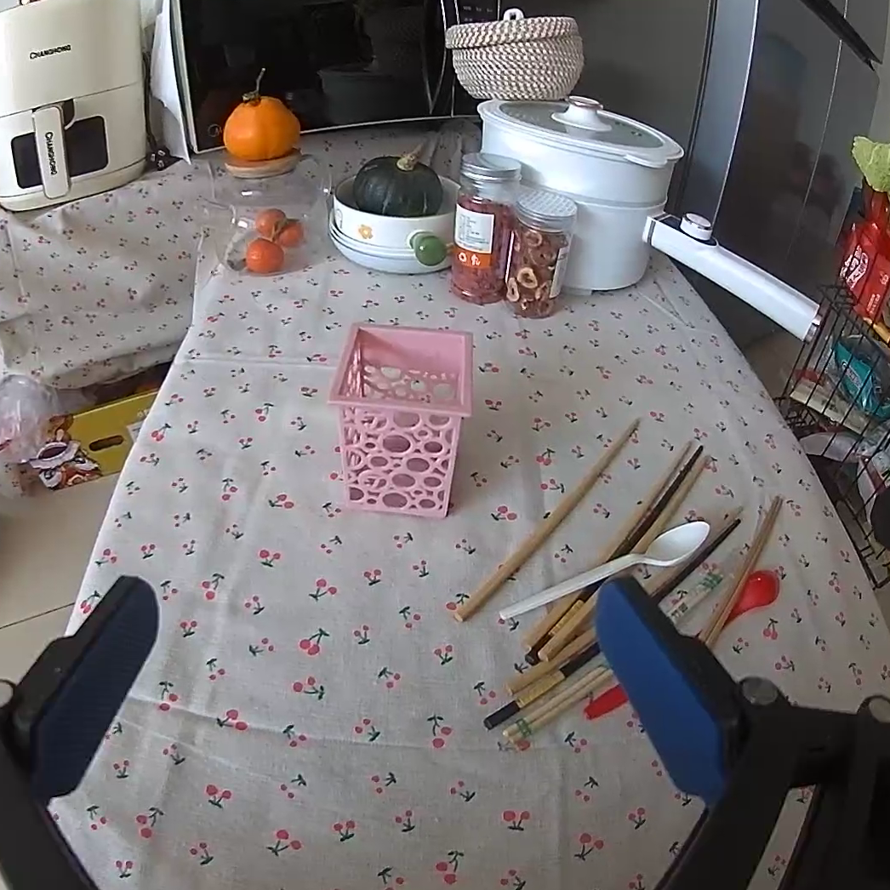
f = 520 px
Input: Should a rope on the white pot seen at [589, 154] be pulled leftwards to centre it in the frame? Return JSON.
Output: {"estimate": "yes"}
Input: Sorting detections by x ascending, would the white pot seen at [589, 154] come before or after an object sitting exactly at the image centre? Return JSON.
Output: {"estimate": "after"}
